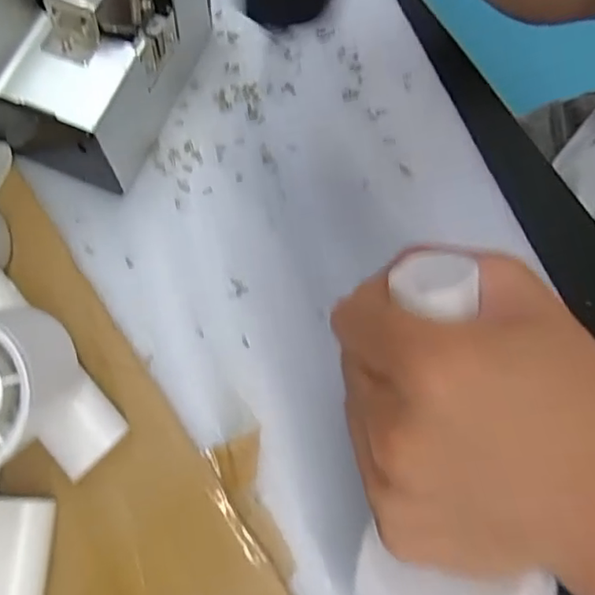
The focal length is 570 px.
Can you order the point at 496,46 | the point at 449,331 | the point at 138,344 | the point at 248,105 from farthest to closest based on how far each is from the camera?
the point at 496,46, the point at 248,105, the point at 138,344, the point at 449,331

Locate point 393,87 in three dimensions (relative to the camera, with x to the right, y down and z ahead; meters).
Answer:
(0.056, -0.126, 0.330)

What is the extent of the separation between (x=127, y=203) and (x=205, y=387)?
10.7cm

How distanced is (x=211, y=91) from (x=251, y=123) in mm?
33

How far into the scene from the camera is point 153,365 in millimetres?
288

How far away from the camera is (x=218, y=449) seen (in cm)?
28.3

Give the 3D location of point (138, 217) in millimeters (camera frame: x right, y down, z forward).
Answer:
(-90, -45, 302)

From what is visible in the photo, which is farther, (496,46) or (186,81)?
(496,46)

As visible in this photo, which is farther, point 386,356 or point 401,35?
point 401,35

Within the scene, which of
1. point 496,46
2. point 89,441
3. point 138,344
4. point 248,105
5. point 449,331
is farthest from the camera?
point 496,46

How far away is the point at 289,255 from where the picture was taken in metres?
0.312

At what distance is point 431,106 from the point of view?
1.088 feet

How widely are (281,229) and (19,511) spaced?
182mm

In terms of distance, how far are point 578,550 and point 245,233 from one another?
0.191 m

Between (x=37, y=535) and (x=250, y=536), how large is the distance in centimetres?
9.3

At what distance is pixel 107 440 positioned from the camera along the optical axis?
0.256 metres

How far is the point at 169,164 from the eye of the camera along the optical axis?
309 mm

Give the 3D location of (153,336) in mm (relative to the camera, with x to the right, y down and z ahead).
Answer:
(-76, 18, 291)

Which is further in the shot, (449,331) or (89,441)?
(89,441)

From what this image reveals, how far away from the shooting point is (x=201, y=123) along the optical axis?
31.5 cm

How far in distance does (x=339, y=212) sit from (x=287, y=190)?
0.031m

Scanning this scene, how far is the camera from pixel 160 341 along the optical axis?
0.291 m

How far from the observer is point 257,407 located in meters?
0.290
